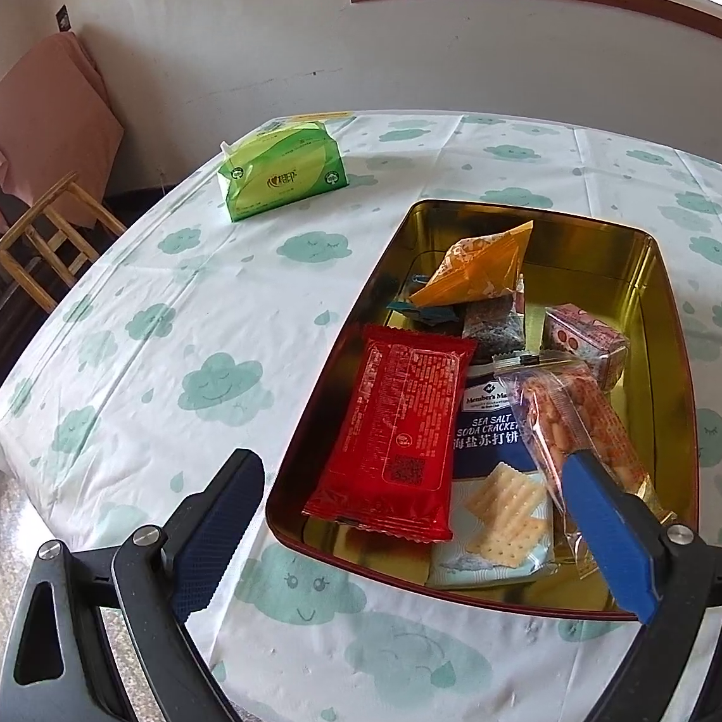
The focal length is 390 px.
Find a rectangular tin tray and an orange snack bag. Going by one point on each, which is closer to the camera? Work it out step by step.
Rectangular tin tray: pixel (603, 267), depth ≈ 26.4 cm
Orange snack bag: pixel (479, 267), depth ≈ 21.1 cm
Compare the depths: 21.1 < 26.4
Closer to the camera: orange snack bag
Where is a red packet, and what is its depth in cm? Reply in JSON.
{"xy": [388, 473], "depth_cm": 15.8}
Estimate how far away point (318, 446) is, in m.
0.169
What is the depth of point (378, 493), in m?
0.153
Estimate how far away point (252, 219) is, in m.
0.375
